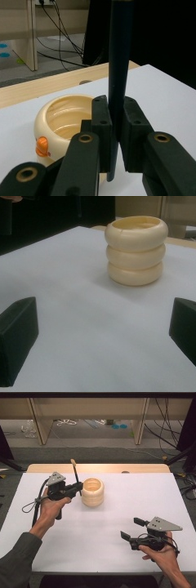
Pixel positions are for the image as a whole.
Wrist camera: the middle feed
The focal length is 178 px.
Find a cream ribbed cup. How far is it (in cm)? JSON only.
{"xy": [135, 248], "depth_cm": 27.2}
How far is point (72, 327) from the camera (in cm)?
25.7
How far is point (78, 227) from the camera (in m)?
0.65
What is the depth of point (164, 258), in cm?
39.0
